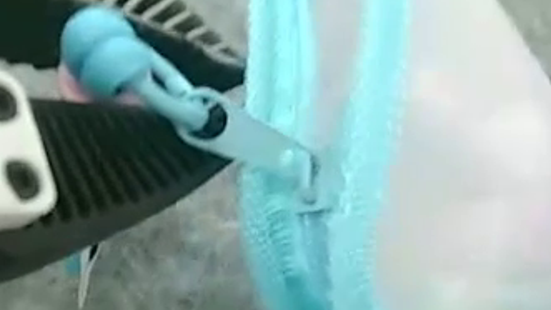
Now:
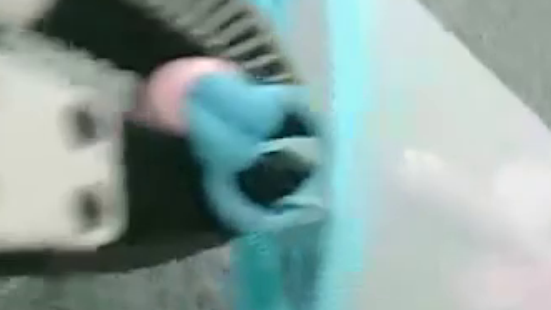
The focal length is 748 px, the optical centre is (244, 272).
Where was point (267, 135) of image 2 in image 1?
moved
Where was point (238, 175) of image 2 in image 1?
moved
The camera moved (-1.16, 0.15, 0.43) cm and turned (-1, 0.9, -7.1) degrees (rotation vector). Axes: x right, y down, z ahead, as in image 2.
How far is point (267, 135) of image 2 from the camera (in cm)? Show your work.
Same point in image 1: it moved, so can't triangulate
Depth ≈ 12.0 cm
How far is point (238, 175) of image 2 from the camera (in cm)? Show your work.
Same point in image 1: it moved, so can't triangulate
Depth ≈ 12.2 cm
